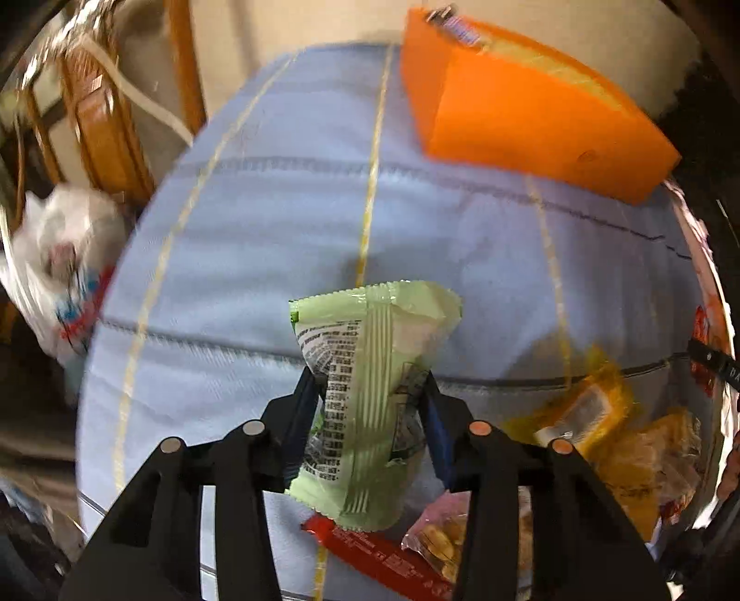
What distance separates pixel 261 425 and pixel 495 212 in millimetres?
199

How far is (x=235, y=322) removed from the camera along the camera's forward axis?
151 millimetres

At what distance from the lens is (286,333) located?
0.15 m

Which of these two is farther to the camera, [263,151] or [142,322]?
[263,151]

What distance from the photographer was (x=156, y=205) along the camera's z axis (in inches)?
7.19

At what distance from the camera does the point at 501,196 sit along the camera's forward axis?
0.20 meters

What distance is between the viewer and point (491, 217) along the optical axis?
0.19 m

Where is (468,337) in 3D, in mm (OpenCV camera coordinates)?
(58, 18, 155)

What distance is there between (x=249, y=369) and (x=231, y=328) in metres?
0.03

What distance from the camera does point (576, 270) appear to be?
0.579 feet

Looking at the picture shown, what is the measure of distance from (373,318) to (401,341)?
13mm

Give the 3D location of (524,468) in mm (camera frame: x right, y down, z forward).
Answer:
(43, 45, 60)

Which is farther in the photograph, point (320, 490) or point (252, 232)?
point (252, 232)

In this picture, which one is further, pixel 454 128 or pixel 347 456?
pixel 454 128

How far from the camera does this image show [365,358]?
3.87 inches

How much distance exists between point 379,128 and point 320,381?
22.3 centimetres

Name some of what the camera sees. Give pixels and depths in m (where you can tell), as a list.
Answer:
- wooden chair [102, 116]
- blue cloth [259, 222]: 0.174 m
- red bar [384, 560]
- orange box [532, 116]
- light green snack packet [370, 384]: 0.096 m
- pink packet [444, 532]

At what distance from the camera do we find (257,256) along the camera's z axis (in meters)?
0.17
